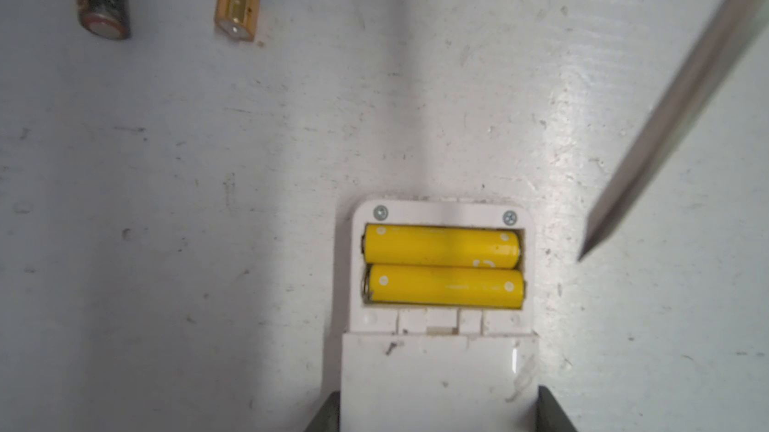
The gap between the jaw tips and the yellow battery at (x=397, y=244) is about 4.9cm.
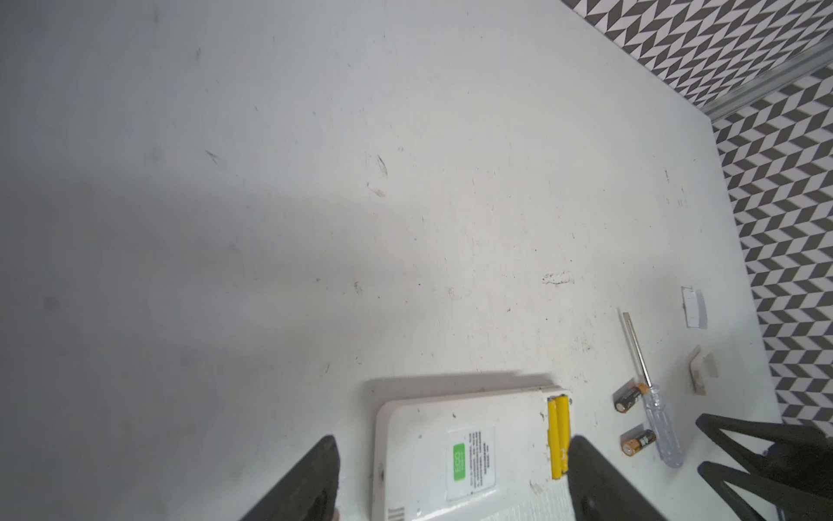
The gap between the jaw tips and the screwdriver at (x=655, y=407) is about 27.2cm.
